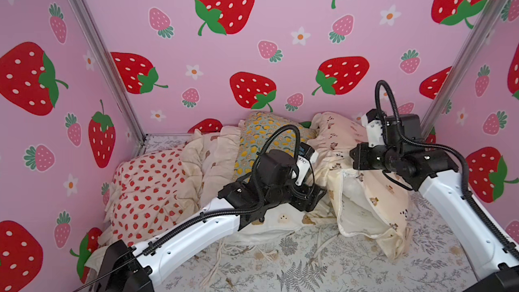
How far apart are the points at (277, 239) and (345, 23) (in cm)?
71.6
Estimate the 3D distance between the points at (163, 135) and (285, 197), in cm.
79.0
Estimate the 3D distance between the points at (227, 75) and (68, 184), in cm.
61.1
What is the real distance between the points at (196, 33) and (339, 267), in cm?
86.0
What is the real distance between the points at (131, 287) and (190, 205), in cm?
52.8
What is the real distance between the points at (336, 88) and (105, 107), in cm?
83.1
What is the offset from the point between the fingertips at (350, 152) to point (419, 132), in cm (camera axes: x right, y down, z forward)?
7.9, -3.2, -21.7
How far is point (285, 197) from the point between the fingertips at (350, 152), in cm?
27.5
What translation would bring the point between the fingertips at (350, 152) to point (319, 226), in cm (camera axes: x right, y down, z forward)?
-5.6, 23.8, 15.3
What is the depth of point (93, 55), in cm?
94.7
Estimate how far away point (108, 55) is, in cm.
97.6
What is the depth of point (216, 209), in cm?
53.0
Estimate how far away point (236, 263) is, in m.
0.91
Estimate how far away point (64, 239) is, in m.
0.81
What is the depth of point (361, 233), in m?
0.83
